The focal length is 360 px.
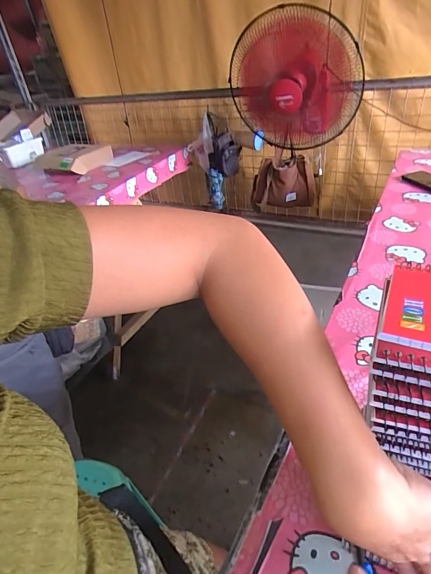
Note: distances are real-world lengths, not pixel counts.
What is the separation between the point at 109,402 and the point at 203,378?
17.13 inches

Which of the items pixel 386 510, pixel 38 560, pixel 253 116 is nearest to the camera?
pixel 38 560

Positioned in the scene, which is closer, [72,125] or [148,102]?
[148,102]

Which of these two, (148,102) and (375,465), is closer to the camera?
(375,465)

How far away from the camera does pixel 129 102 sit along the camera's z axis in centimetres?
194.6

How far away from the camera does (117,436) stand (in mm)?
1496

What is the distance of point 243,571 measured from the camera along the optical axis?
0.360 meters

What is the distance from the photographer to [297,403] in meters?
0.241

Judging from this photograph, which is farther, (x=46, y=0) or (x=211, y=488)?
(x=46, y=0)

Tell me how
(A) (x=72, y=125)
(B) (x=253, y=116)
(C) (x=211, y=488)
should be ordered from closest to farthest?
(C) (x=211, y=488) < (B) (x=253, y=116) < (A) (x=72, y=125)

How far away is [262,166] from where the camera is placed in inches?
63.52

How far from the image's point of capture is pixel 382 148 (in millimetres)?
1435

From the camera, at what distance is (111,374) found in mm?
1723

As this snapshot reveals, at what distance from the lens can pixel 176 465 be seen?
1388 millimetres

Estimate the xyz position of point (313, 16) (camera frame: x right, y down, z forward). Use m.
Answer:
(0.272, -0.752, 1.005)

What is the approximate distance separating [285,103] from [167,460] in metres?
1.375

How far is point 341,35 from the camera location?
109.8cm

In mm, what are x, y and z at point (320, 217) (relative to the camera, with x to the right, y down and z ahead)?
(513, -342, 1765)

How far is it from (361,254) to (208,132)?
1.250 meters

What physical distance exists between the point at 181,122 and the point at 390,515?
1926 mm

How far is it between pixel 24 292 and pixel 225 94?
169.1cm

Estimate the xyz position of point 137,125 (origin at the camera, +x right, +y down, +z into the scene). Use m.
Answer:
(-0.437, -0.912, 2.033)

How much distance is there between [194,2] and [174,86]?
1.309ft
